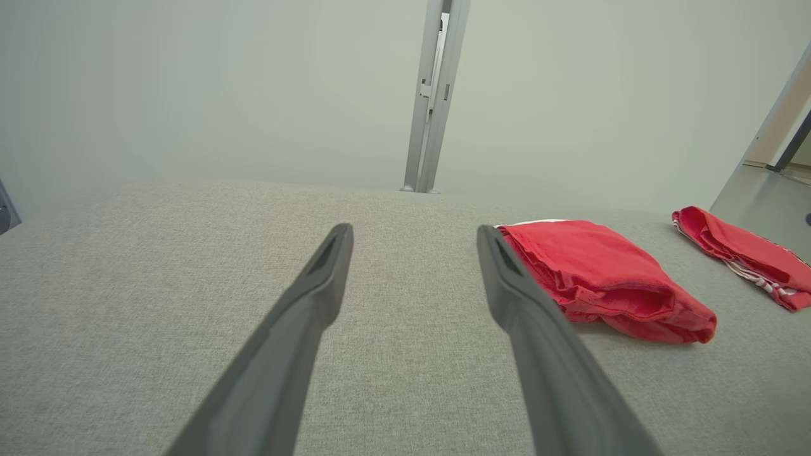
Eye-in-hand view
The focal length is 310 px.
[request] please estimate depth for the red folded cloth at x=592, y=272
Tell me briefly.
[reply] Looking through the camera, the red folded cloth at x=592, y=272 is about 251 millimeters away.
